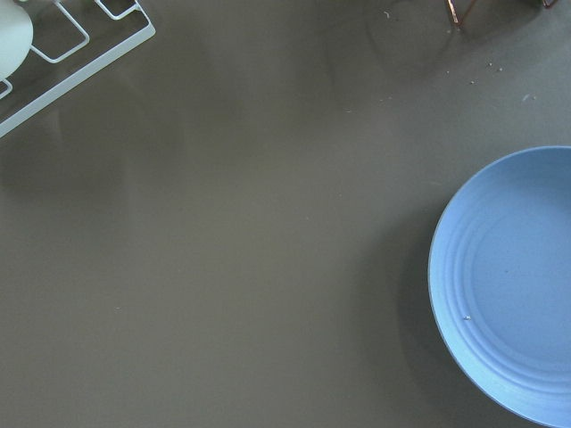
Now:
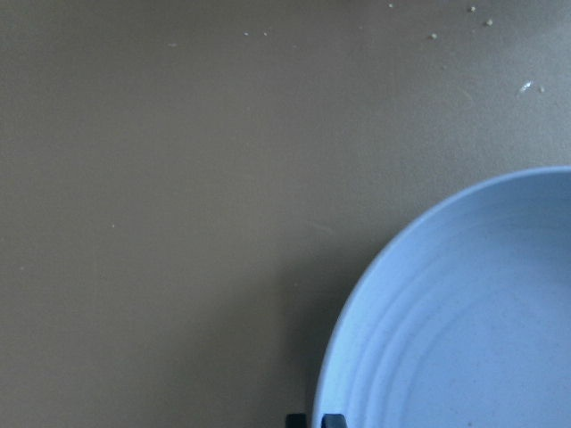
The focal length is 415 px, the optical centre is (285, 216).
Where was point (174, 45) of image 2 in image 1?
[350, 111]
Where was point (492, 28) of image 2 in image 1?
[502, 71]
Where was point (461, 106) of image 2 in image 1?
[492, 114]
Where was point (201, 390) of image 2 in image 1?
[391, 261]
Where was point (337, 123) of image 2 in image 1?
[431, 133]
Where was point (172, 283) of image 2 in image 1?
[369, 216]
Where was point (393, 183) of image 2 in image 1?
[464, 157]
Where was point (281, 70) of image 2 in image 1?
[400, 113]
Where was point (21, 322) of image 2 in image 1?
[310, 241]
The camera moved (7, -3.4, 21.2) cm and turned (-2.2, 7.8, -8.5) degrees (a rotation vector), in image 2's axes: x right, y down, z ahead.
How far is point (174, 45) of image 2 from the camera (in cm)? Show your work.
Same point in image 1: (350, 111)
Lens distortion: small
With the camera's turn undone = (350, 111) rotated by (2.2, -7.8, 8.5) degrees = (309, 102)
Shift in x = 309 − 174 = 135 px
Pixels from centre = 309 − 285 = 24 px
Depth = (focal length × move right − pixels from centre × move ahead) / shift = (415 × 7 − 24 × 21.2) / 135 = (2905 − 508.8) / 135 = 2396.2 / 135 = 17.7 cm
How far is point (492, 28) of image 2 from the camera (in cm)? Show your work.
Same point in image 1: (502, 71)
Lens distortion: small
With the camera's turn undone = (502, 71) rotated by (2.2, -7.8, 8.5) degrees = (455, 91)
Shift in y = 91 − 28 = 63 px
Pixels from centre = 91 − 216 = -125 px
Depth = (focal length × move down − pixels from centre × move ahead) / shift = (415 × (-3.4) − (-125) × 21.2) / 63 = (-1411 − (-2650)) / 63 = 1239 / 63 = 19.7 cm
